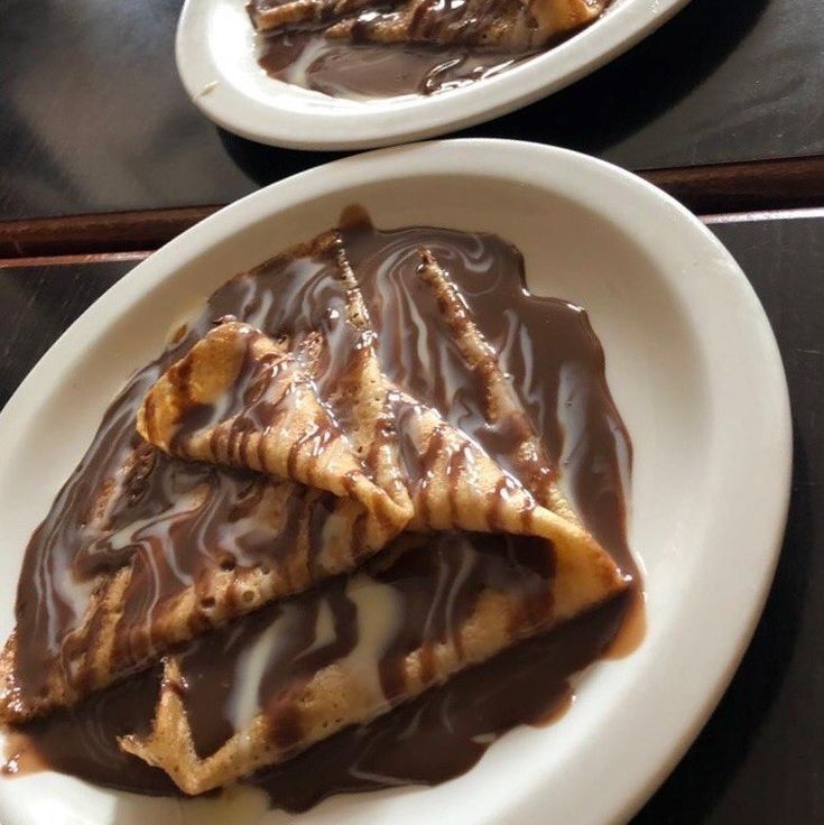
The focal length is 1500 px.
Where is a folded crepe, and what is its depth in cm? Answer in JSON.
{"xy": [395, 603], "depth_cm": 46.6}
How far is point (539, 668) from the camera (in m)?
0.446
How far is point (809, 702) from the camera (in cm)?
42.4
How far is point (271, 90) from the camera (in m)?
0.654
